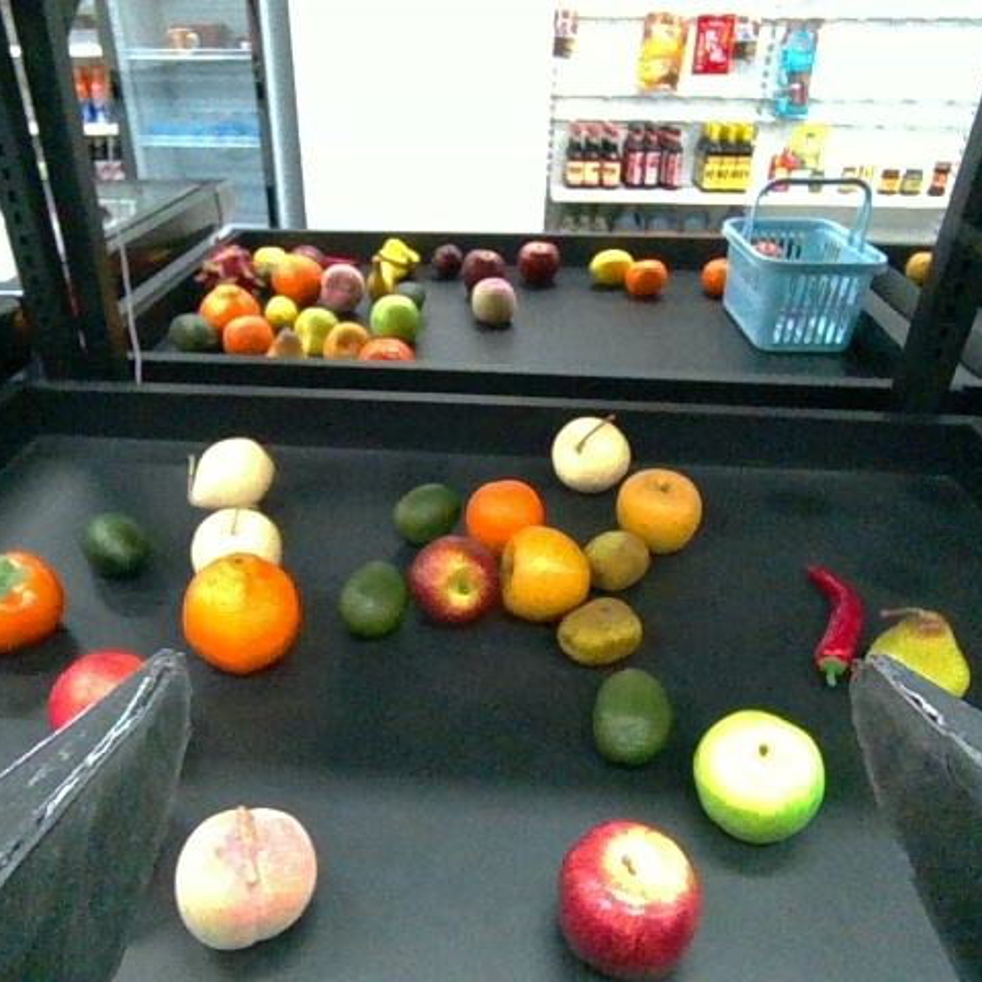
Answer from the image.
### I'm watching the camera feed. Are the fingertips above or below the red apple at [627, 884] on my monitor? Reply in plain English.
The fingertips appear above the red apple at [627, 884] in the photo.

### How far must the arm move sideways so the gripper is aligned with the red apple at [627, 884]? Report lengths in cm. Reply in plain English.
To be in line with the red apple at [627, 884], the fingertips should slide 9.2 centimetres right.

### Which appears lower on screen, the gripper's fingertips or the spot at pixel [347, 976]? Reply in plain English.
The spot at pixel [347, 976] is lower in the photo.

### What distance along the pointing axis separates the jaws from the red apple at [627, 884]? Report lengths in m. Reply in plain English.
To be level with the red apple at [627, 884], the gripper must still advance 0.213 metres.

